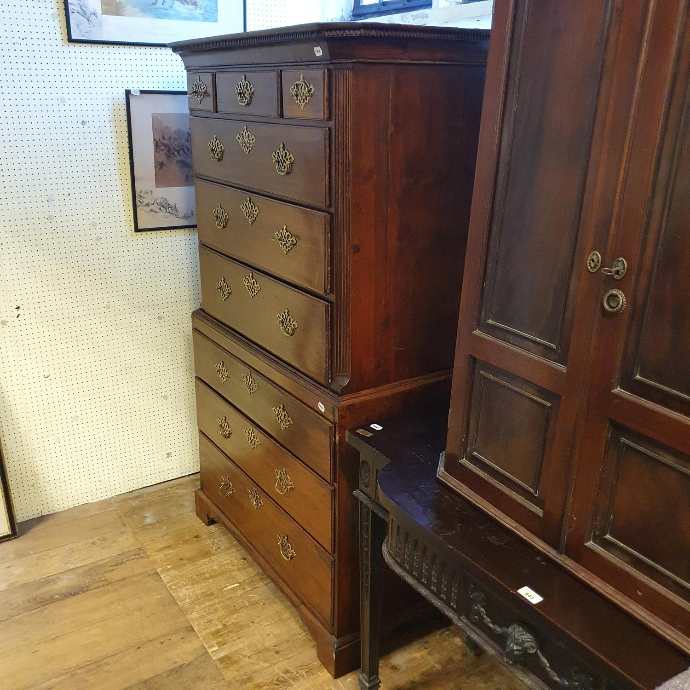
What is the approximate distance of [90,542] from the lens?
257cm

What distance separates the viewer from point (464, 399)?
1.39 meters

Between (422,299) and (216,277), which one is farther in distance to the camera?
(216,277)

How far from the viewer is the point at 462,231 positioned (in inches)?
70.9

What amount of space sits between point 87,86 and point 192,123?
1.49 ft

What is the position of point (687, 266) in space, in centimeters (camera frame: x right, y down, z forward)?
(49, -11, 94)

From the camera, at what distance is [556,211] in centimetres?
112

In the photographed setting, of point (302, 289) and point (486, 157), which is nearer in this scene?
point (486, 157)

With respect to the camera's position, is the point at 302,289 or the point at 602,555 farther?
the point at 302,289

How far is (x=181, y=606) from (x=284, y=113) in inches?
64.7

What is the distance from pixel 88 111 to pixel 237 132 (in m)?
0.78

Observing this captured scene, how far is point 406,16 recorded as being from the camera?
7.58 ft

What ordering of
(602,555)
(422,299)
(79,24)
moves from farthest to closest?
(79,24) > (422,299) > (602,555)

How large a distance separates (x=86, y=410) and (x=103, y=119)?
45.3 inches

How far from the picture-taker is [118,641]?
2.09 meters

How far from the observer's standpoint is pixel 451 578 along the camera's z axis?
1325mm

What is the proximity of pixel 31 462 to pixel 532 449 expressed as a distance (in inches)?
84.8

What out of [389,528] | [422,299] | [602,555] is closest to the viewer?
[602,555]

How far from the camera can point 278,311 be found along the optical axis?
1933 mm

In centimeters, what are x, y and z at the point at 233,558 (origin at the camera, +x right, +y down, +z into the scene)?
(-42, 81, 248)

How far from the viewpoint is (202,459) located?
266 cm

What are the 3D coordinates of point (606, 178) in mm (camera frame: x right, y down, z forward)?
(406, -259, 1016)

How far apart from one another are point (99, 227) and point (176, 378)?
2.37 feet
